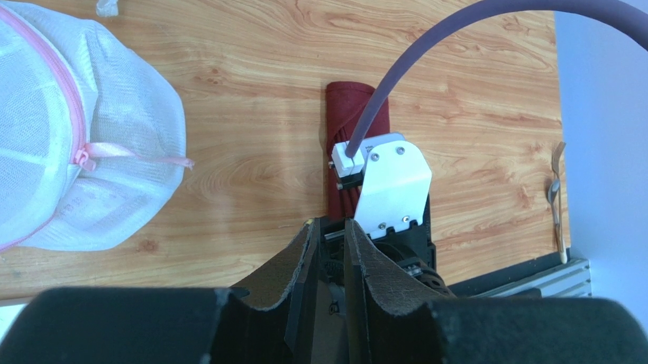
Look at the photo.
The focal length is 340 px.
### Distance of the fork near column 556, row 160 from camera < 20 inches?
No.

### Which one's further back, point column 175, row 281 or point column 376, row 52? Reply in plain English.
Point column 376, row 52 lies farther out.

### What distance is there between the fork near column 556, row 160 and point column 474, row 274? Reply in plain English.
My estimate is 12.8 inches.

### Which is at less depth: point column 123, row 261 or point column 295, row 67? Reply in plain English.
Point column 123, row 261 is nearer the lens.

